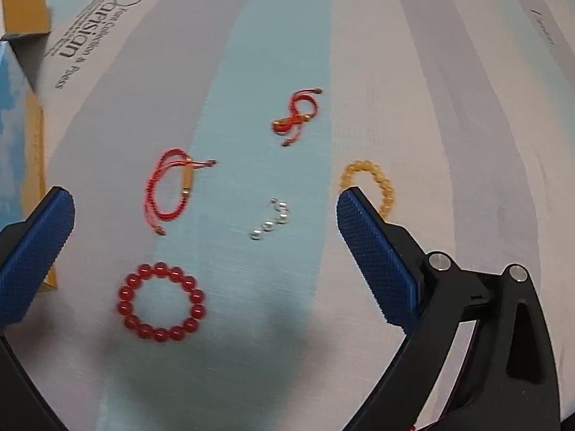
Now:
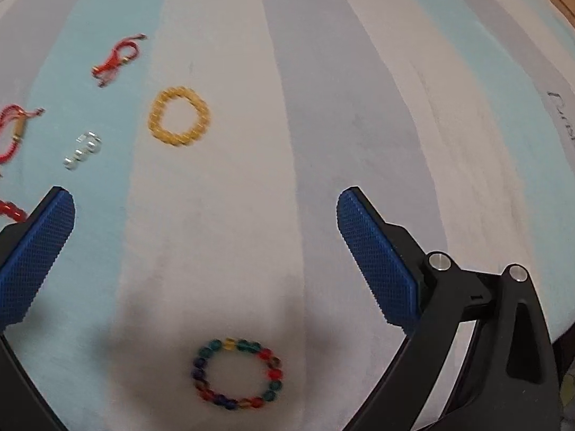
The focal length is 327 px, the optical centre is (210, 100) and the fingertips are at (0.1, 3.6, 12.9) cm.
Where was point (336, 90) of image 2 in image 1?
[487, 179]
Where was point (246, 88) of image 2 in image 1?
[421, 169]
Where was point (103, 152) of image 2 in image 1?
[293, 224]
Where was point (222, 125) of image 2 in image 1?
[403, 208]
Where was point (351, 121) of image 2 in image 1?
[495, 212]
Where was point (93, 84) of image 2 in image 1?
[274, 141]
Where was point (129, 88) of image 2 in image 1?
[314, 152]
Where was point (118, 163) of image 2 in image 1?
[310, 238]
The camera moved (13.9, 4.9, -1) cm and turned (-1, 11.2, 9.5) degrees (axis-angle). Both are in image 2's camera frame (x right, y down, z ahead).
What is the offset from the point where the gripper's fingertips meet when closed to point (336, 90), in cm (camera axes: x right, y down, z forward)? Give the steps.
In image 1: (487, 179)
Lens distortion: too large to triangulate
Estimated depth ≈ 34.5 cm
Right of the camera ≈ 14.1 cm
Down from the camera ≈ -1.1 cm
From the fingertips = (right, down, depth) - fingertips = (14.1, -1.1, 34.5) - (0.1, 3.6, 12.9) = (14.0, -4.7, 21.6) cm
Between the fingers? no
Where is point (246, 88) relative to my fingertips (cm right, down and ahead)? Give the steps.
In image 1: (421, 169)
Lens distortion: too large to triangulate
Estimated depth ≈ 34.9 cm
Right of the camera = (x - centre x) * depth / focal length = (246 - 210) * 34.9 / 327 = 3.8 cm
Down from the camera = (y - centre y) * depth / focal length = (88 - 100) * 34.9 / 327 = -1.3 cm
From the fingertips = (right, down, depth) - fingertips = (3.8, -1.3, 34.9) - (0.1, 3.6, 12.9) = (3.7, -4.9, 22.0) cm
Between the fingers? no
